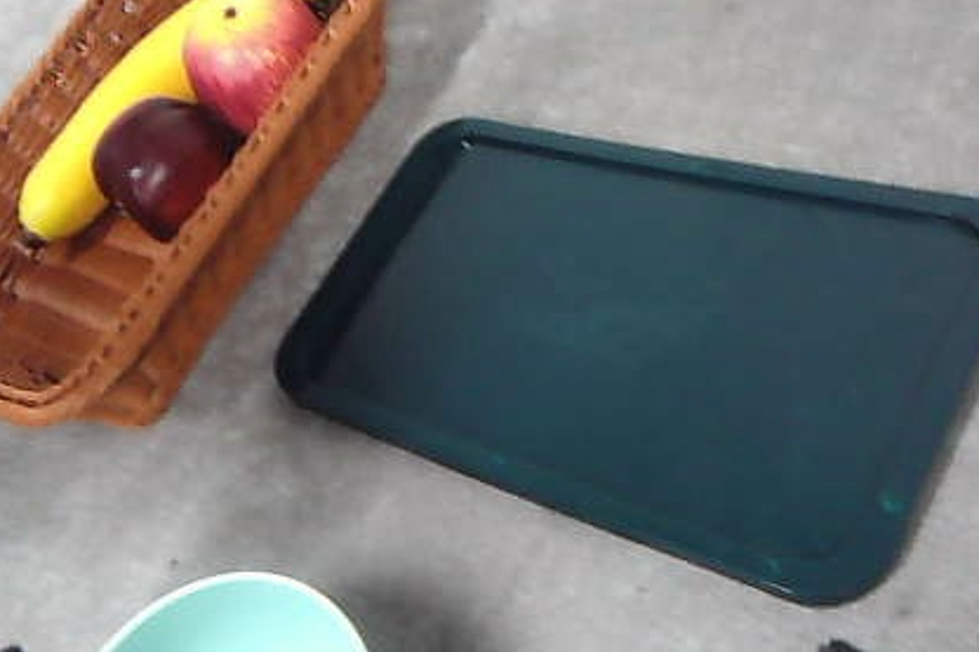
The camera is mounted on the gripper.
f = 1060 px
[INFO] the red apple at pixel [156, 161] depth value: 49.4 centimeters
